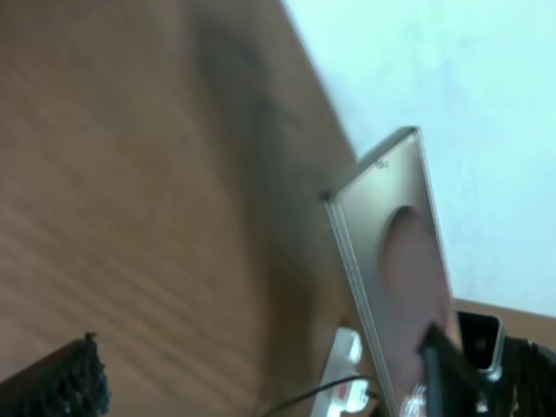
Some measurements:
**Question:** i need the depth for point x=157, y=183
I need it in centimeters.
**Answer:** Roughly 32.1 cm.

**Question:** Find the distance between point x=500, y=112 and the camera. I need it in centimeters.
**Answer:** Roughly 44.1 cm.

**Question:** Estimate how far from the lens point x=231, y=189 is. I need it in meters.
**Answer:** Roughly 0.394 m.

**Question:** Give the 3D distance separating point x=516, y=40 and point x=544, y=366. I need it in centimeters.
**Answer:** Roughly 35.8 cm.

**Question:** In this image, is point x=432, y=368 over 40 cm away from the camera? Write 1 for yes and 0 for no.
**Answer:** 0

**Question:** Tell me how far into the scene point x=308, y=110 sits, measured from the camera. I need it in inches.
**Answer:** Roughly 19.3 in.

